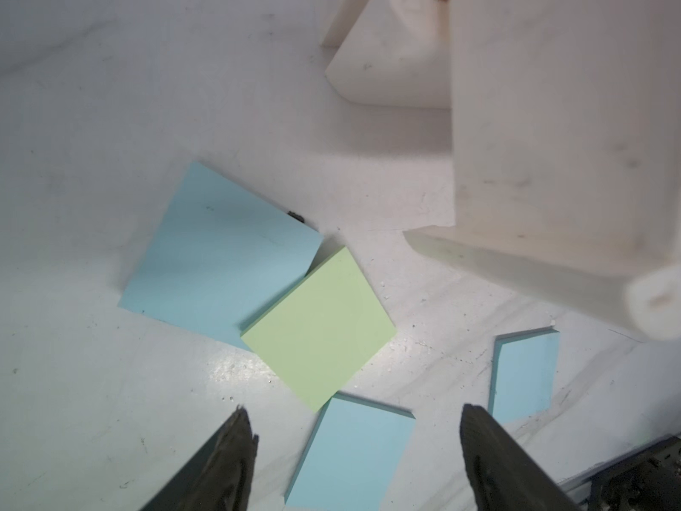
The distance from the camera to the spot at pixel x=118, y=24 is 13.1 cm.
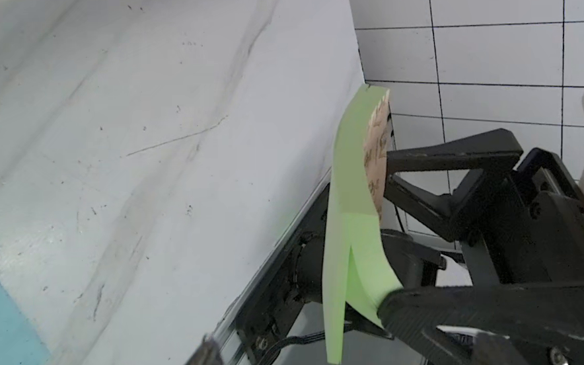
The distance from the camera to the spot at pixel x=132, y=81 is 30.5 cm.
